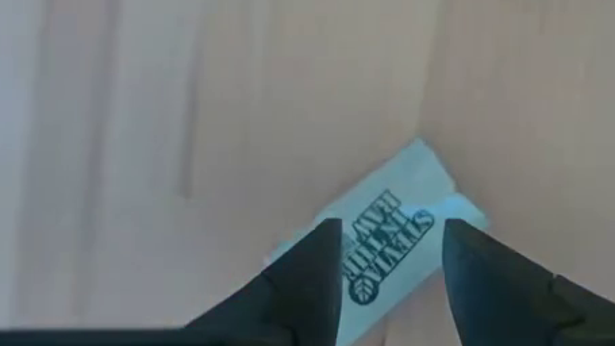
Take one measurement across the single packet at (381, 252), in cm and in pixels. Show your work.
Physical size ≈ 3.5 cm
Edges: (337, 199), (414, 291)
Apparent size = sqrt((414 - 337)^2 + (291 - 199)^2) = 120 px
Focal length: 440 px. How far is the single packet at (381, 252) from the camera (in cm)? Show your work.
Distance from the camera = focal length * physical size / apparent size = 440 * 3.5 / 120 = 12.8 cm
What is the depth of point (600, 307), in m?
0.063
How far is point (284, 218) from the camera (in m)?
0.135
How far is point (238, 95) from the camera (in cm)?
13.3
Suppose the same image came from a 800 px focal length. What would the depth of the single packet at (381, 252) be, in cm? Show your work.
Distance from the camera = focal length * physical size / apparent size = 800 * 3.5 / 120 = 23.3 cm
